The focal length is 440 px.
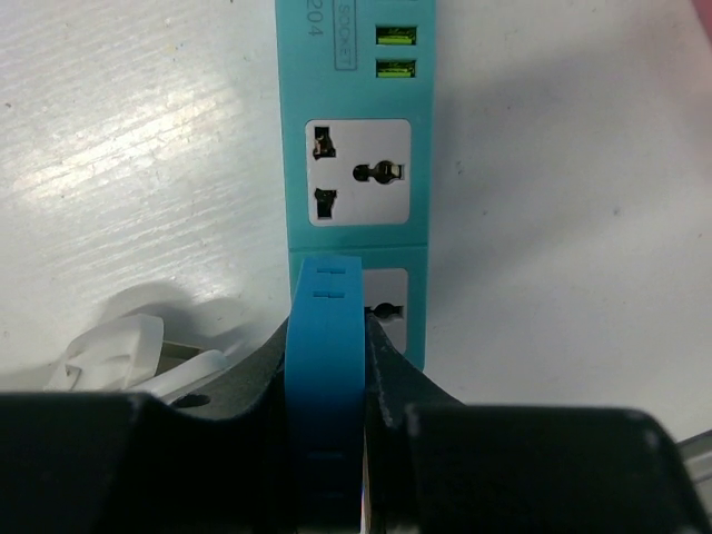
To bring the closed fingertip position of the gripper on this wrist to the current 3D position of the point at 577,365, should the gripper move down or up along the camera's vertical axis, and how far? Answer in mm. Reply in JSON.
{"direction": "down", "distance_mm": 28}

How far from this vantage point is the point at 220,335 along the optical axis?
18.3cm

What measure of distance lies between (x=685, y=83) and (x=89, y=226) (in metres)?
0.243

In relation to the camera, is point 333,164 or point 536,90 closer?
point 333,164

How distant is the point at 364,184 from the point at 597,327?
13.8cm

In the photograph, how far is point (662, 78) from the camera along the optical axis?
17.3 cm

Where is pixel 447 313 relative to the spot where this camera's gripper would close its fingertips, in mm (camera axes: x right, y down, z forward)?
(47, 1, 42)

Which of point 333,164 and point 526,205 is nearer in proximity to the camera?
point 333,164

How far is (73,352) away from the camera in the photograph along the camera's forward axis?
0.154 metres

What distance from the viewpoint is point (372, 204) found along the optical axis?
0.143 metres

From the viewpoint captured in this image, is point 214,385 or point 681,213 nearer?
point 214,385

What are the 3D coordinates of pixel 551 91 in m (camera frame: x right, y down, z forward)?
(0.077, -0.070, 0.170)

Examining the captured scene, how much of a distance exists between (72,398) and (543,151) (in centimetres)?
18.3

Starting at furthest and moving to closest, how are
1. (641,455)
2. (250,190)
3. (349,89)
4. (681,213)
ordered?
(681,213)
(250,190)
(349,89)
(641,455)

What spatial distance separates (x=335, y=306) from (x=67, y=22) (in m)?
0.138

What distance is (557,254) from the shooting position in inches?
7.46

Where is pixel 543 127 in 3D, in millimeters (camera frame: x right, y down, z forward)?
(76, -57, 173)

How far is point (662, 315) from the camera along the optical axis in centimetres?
20.4

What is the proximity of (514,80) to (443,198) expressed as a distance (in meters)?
0.052

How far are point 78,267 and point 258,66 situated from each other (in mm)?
104

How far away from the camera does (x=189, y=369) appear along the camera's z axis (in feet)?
0.491

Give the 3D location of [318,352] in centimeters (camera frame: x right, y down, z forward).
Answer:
(-0.7, 1.7, 9.0)

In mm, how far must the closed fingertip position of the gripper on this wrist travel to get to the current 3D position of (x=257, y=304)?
47

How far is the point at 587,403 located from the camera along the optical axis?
0.214m

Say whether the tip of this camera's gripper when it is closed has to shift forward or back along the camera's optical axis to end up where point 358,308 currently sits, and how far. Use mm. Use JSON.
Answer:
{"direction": "back", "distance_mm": 49}

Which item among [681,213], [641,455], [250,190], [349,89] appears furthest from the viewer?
[681,213]

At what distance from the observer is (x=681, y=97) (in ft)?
0.577
